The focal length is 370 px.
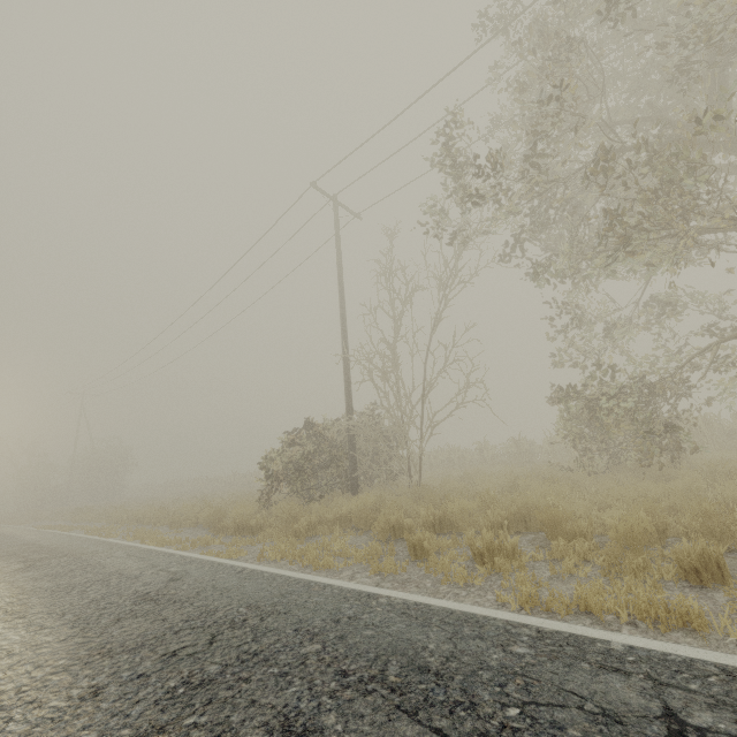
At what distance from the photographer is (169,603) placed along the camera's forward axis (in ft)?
12.6

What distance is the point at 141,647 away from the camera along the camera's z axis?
285cm

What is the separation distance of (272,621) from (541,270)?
28.4 feet

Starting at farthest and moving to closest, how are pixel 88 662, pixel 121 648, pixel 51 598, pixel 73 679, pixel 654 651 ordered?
pixel 51 598, pixel 121 648, pixel 88 662, pixel 73 679, pixel 654 651

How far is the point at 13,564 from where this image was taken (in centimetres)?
722

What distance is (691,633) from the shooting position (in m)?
2.54

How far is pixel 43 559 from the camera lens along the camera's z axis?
7.58 m

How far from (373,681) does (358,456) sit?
33.3 feet

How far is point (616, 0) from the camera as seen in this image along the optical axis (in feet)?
19.4

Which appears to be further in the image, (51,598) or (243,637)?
(51,598)

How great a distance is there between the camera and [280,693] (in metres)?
2.07

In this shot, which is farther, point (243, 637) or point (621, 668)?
point (243, 637)

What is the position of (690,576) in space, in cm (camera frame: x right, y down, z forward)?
(294, 190, 337)

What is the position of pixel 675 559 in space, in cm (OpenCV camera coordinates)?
(287, 178, 345)

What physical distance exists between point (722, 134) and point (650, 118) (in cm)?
144

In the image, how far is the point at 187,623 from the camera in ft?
10.7

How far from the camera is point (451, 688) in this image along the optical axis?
1973 millimetres

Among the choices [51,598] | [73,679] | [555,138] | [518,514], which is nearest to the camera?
[73,679]

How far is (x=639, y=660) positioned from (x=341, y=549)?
489cm

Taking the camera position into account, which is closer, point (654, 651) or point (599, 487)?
point (654, 651)

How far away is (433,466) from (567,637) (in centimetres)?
1921

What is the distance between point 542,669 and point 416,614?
3.82ft
